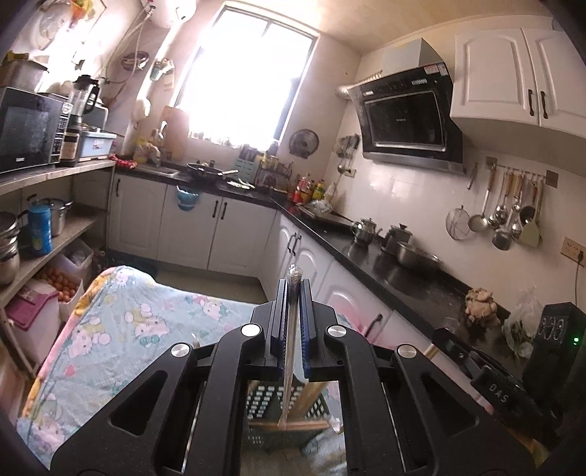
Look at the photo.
### The surface at 353,302 vs the surface at 245,143: is the first one nearer the camera? Return a boolean.
True

### What is the direct line distance between the surface at 211,174 and the surface at 353,302? Report lengths in feet. Digits only.
4.1

### What's the 3D distance the surface at 159,125 to the surface at 245,143? Report lengths in feet. Digits only.
2.8

### Looking at this photo, what's the depth of the surface at 181,247? Report lengths in feet. Digits only.
5.0

### What depth would a depth sensor at the camera report for the surface at 211,174? Report lengths in feet. Digits only.
4.9

### For this image, is the surface at 159,125 less than 2 ft away from the camera? Return a boolean.
False

### i need the depth for the surface at 365,276
Report lengths in feet. Digits only.
2.4

### Estimate the camera's range to the surface at 254,45. Report lengths in feet. Digits only.
5.6

